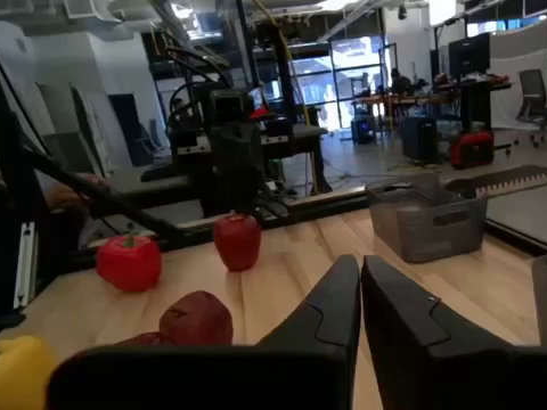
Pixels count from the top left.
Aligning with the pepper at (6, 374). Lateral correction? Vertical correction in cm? Left by 27.9 cm and down by 18.3 cm.
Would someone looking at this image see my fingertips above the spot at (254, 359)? Yes.
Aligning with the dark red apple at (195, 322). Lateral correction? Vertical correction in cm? Left by 13.2 cm and down by 16.4 cm.
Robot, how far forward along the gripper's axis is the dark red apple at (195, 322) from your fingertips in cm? 18.6 cm.
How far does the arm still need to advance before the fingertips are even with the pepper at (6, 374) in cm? 14.3 cm.
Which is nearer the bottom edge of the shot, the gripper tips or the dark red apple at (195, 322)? The dark red apple at (195, 322).
